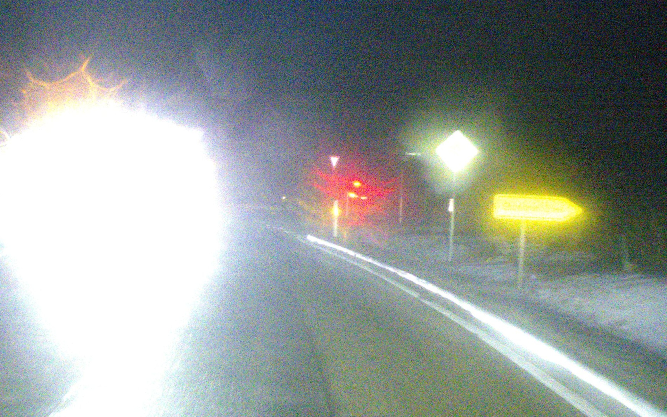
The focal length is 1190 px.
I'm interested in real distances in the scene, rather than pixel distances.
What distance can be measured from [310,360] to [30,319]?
4.86 metres

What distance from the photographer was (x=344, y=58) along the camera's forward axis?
76.3ft

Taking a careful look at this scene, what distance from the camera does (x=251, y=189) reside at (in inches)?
3046

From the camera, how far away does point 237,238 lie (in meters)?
77.3

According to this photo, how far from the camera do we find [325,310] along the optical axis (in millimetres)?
14855

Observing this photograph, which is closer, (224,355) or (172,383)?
(172,383)

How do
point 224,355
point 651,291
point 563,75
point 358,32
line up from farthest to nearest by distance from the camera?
point 563,75, point 358,32, point 651,291, point 224,355

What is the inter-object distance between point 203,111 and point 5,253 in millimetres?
51994

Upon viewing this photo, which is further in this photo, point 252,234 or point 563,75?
point 252,234

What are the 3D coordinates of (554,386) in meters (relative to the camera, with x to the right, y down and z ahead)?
(1.78, 1.44, 9.46)

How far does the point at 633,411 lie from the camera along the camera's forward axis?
7.90 metres

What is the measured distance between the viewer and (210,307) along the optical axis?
15.5m

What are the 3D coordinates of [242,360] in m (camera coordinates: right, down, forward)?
(-0.78, 1.37, 10.54)

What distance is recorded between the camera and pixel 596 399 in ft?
28.6

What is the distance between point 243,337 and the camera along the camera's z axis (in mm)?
12243

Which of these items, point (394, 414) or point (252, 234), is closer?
point (394, 414)

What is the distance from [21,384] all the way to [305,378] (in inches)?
87.2

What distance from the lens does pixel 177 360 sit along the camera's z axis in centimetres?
1070

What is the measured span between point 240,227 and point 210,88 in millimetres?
9133

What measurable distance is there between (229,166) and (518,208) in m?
60.5

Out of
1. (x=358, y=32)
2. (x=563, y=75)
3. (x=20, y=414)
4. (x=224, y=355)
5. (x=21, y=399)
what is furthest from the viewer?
(x=563, y=75)

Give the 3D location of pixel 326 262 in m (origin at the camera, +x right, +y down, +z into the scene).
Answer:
(-0.09, 1.16, 24.05)

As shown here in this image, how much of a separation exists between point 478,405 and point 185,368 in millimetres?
2766
